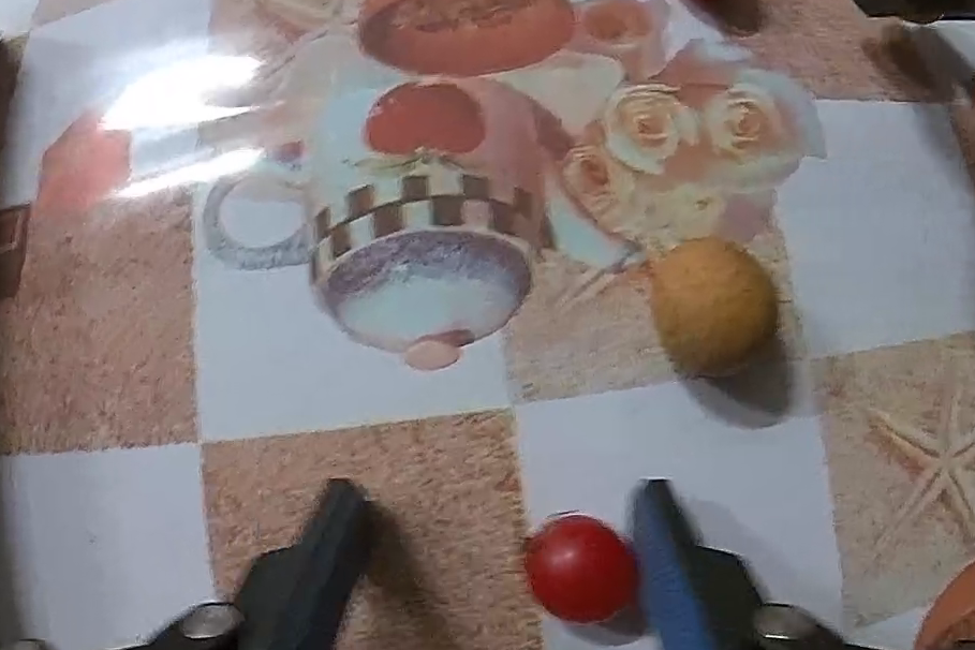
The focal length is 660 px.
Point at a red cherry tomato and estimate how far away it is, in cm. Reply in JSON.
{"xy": [584, 569], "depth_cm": 10.8}
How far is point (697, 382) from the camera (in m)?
0.13
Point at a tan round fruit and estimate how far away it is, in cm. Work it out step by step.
Pixel: (711, 304)
Endpoints: (693, 240), (737, 371)
Apparent size = sqrt((737 - 693)^2 + (371 - 240)^2) = 138 px
Real size ≈ 2.6 cm
Depth = focal length * real size / apparent size = 660 * 2.6 / 138 = 12.4 cm
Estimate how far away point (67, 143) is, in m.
0.14
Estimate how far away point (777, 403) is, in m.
0.13
